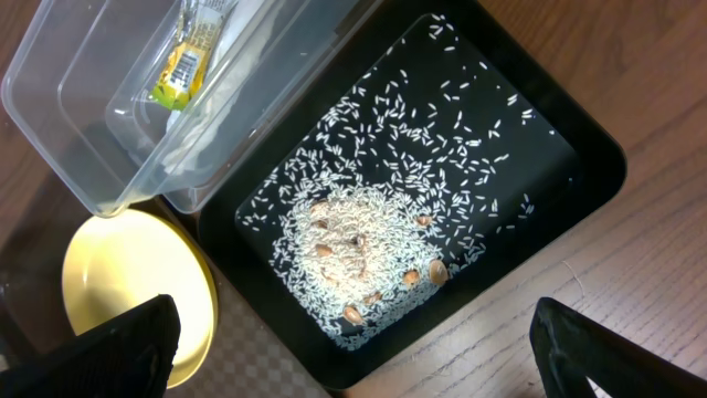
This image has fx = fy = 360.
How big is the sideways gap from the hand to the yellow plate at [134, 260], and which way? (Unit: cm) left: 22.3
How much more must the gripper move forward for its fingers to be level with the black tray at [572, 176]? (Unit: cm) Just the number. 16.3
Q: lateral offset of the black tray at [572, 176] from the end effector's fingertips. (Unit: cm) right: 15.5
How far forward is the yellow plate at [134, 260], measured from the fingertips along where the gripper points? (Unit: cm) Just the number. 23.2
